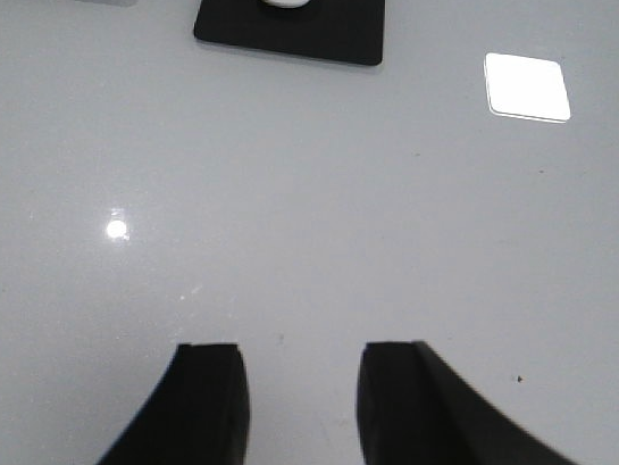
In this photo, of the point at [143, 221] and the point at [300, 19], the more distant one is the point at [300, 19].
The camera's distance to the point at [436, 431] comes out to 0.089 m.
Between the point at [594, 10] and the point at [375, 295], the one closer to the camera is the point at [375, 295].
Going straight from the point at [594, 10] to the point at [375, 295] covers 0.403 m.
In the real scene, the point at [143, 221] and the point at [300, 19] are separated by 0.246 m, point to point.
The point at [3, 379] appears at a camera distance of 0.315 m.
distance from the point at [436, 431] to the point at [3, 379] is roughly 0.302 m
